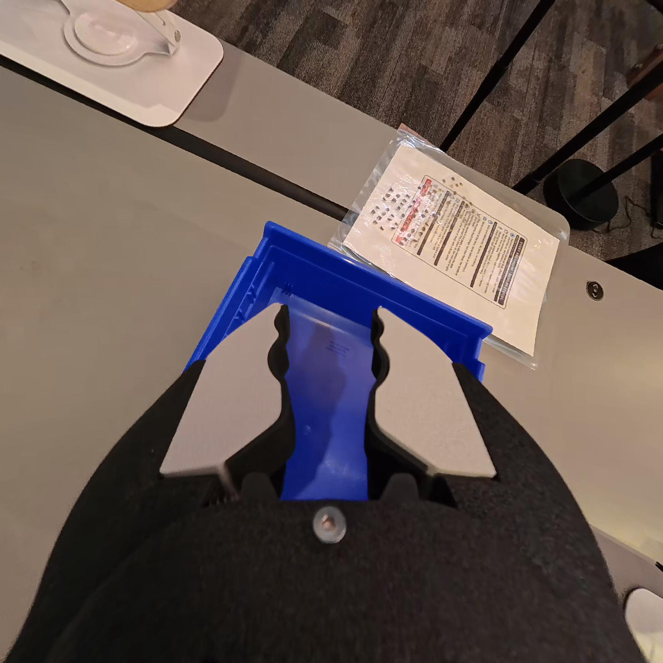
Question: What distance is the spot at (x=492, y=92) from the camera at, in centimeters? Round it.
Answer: 154 centimeters.

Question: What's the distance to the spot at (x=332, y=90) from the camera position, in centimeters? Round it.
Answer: 131 centimeters.

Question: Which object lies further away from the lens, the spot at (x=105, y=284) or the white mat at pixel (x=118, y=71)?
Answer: The white mat at pixel (x=118, y=71).

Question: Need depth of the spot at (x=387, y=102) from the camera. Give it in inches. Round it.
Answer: 54 inches.

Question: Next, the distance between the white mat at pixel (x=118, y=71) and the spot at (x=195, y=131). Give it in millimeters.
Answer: 107 millimeters.

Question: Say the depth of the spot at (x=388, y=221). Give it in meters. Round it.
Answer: 0.36 meters.

